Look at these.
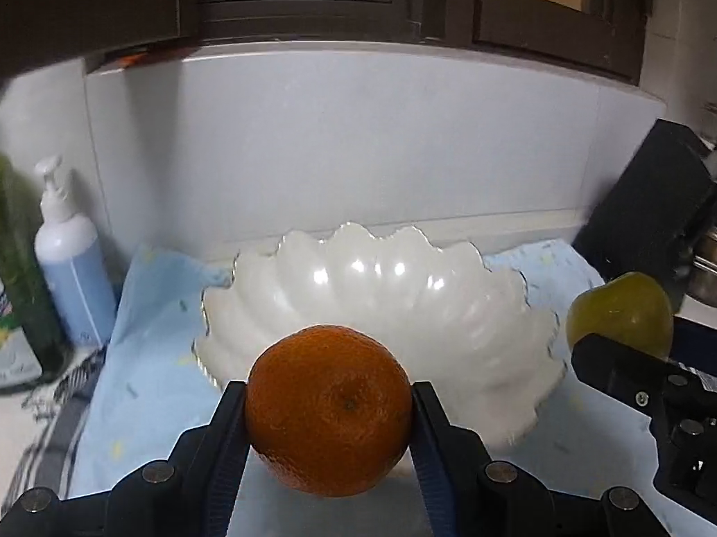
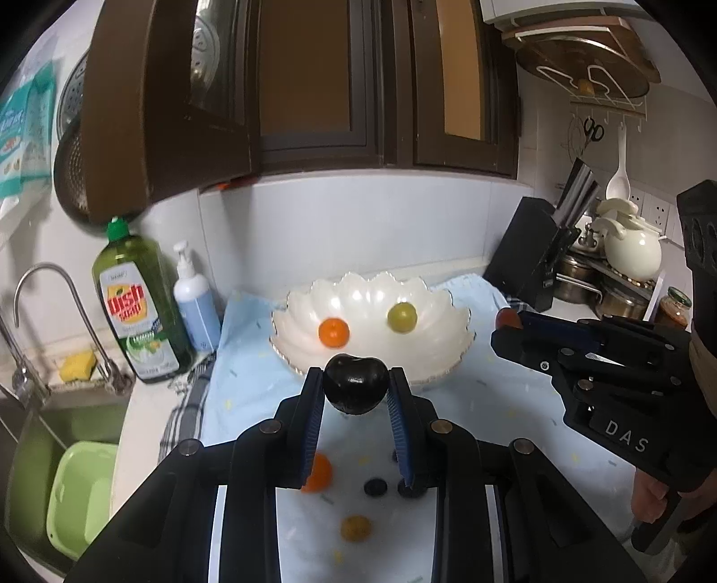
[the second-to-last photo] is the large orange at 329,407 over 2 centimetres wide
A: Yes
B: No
A: Yes
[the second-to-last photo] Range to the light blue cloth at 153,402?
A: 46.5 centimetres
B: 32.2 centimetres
B: 32.2 centimetres
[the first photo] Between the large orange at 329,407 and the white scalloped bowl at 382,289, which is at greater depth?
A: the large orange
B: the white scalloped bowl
B: the white scalloped bowl
